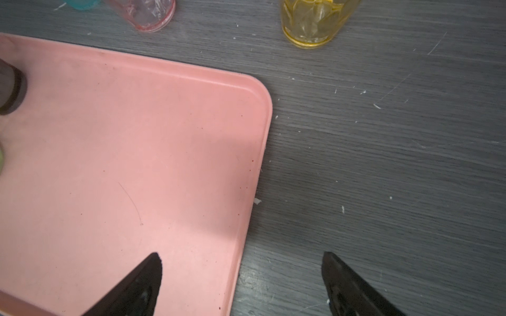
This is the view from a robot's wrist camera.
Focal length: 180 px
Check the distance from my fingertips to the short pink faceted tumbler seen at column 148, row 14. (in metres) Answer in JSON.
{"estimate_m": 0.237}
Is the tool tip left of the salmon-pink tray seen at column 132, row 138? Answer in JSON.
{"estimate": false}
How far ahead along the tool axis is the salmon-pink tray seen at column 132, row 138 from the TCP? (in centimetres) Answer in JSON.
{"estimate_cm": 12.0}
